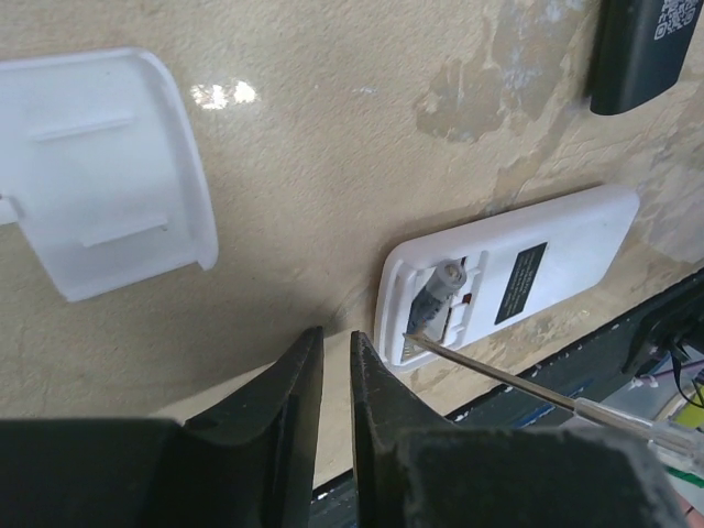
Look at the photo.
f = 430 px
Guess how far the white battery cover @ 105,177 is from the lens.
Approx. 0.085 m.

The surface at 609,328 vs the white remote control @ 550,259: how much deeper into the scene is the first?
Approx. 0.148 m.

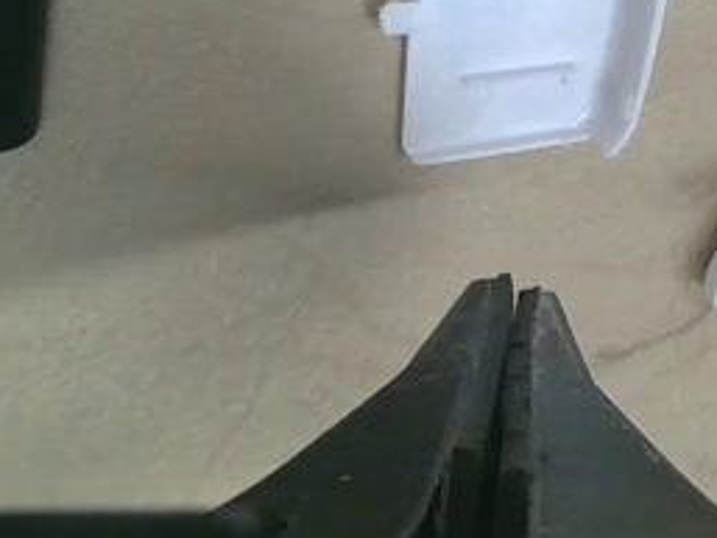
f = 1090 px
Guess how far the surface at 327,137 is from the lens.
Approx. 0.156 m.

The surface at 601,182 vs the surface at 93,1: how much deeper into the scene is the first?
Approx. 0.041 m.

